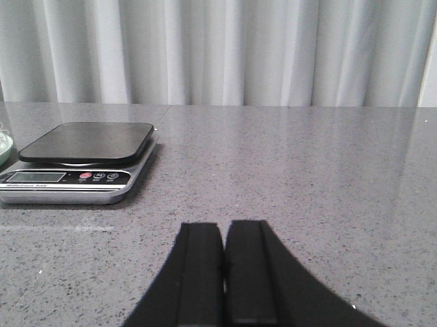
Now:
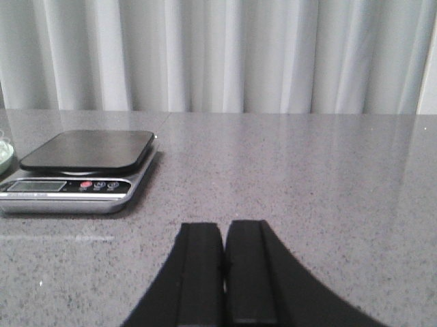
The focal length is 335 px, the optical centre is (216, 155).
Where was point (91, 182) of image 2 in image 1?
[91, 173]
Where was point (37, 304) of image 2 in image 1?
[36, 292]
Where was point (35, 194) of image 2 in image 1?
[35, 185]
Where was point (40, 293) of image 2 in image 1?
[40, 282]
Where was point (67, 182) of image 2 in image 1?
[67, 173]
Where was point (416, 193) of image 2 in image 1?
[417, 184]
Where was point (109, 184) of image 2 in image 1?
[109, 175]
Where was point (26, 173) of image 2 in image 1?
[25, 164]
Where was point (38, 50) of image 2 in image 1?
[37, 42]
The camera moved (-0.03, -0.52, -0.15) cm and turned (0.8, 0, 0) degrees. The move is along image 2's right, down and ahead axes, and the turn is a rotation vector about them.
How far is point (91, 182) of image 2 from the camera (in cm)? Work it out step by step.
Match in image 1: (91, 173)
Lens distortion: small
Corrected for the turn = (91, 173) rotated by (-0.8, 0, 0) degrees = (91, 178)
Shift in y = 178 - 182 = -4 px, too small to triangulate
Depth by eye ≈ 36.9 cm
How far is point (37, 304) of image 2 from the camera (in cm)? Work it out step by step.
Match in image 1: (36, 292)
Lens distortion: small
Corrected for the turn = (36, 292) rotated by (-0.8, 0, 0) degrees = (35, 297)
Shift in y = 297 - 304 = -7 px, too small to triangulate
Depth by eye ≈ 23.6 cm
